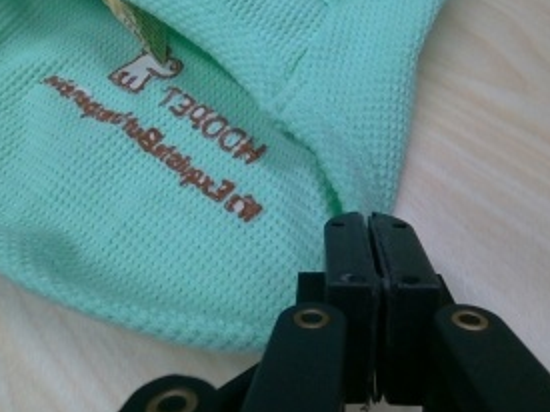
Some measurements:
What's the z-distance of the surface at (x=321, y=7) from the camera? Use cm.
16.3 cm

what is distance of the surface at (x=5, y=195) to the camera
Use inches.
5.0 in

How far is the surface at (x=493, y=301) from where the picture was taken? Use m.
0.109 m

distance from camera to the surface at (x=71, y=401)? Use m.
0.114 m

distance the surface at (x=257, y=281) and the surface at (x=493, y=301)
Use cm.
6.3 cm

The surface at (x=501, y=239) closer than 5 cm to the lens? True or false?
false

